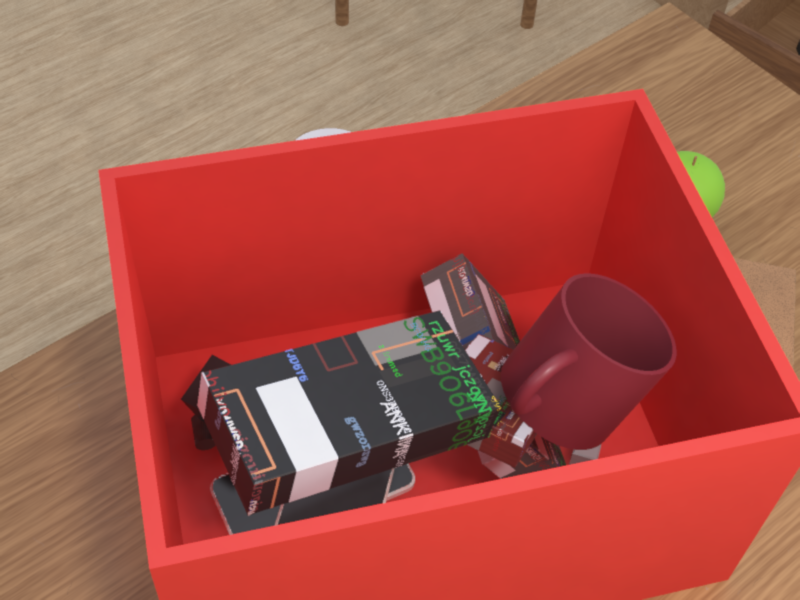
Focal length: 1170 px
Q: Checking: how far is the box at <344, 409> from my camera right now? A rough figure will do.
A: 725mm
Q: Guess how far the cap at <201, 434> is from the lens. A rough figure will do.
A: 911mm
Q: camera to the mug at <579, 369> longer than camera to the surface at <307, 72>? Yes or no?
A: no
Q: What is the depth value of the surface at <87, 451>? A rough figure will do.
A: 919mm
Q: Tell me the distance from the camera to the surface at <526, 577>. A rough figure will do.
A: 772mm
